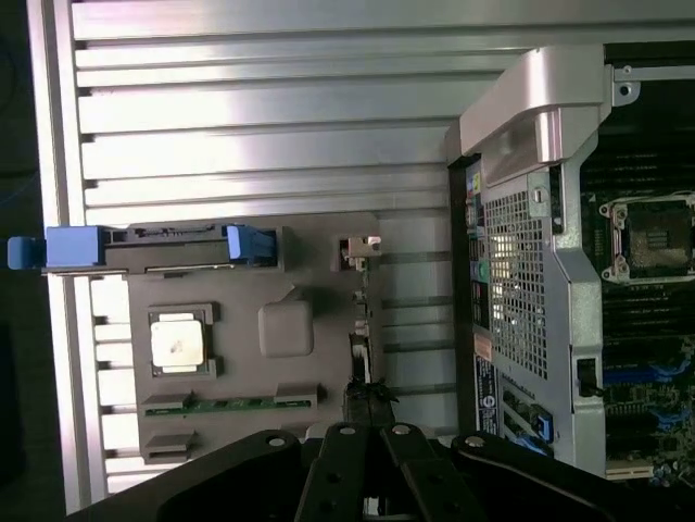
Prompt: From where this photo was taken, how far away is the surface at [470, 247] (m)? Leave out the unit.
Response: 0.36

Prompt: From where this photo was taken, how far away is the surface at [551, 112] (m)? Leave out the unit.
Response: 0.22

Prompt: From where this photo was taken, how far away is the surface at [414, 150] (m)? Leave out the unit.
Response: 0.38

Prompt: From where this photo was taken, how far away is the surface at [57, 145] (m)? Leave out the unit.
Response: 0.37

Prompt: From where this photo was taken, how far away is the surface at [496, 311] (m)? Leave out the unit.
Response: 0.31

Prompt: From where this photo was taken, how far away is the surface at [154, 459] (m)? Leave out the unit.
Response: 0.35

